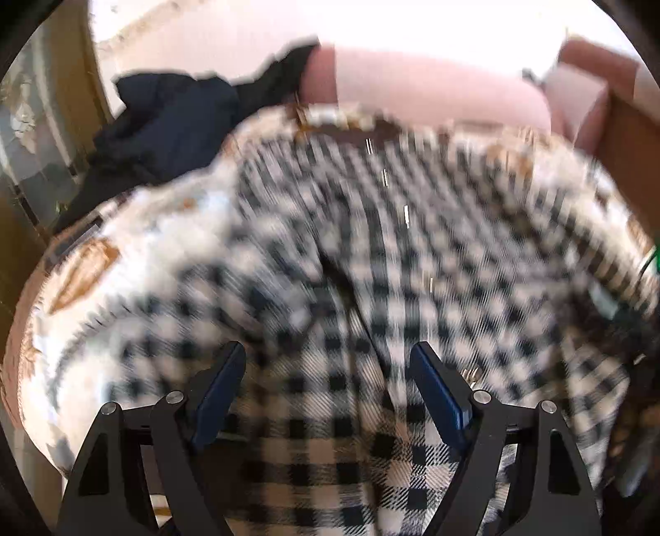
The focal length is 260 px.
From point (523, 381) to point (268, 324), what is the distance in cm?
18.0

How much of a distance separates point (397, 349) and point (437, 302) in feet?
0.168

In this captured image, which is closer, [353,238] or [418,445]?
[418,445]

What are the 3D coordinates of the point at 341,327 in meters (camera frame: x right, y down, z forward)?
(0.007, 0.038, 0.164)

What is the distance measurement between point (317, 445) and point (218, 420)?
0.238 feet

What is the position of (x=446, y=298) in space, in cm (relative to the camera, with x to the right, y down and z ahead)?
(8.6, 2.2, 17.5)

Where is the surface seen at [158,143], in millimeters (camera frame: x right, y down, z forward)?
(-292, -215, 325)

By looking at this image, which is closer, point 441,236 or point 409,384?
point 409,384

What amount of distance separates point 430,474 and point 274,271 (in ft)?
0.576

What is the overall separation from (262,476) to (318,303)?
12.1 centimetres

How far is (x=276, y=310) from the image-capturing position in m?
0.174

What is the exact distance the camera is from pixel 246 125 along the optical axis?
1.492 feet

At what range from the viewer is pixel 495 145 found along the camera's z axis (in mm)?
440

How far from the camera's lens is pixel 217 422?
0.065 metres

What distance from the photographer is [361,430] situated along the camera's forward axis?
11.8 centimetres

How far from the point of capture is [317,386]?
0.137m

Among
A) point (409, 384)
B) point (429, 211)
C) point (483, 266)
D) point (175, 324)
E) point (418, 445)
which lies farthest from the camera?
point (429, 211)

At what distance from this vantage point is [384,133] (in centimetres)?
40.8

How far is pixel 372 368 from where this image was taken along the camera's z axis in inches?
5.56

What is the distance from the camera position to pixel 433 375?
78mm

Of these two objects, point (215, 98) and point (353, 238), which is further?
point (215, 98)

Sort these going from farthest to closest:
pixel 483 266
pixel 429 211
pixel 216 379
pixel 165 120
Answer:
pixel 165 120, pixel 429 211, pixel 483 266, pixel 216 379

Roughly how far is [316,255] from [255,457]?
157 mm
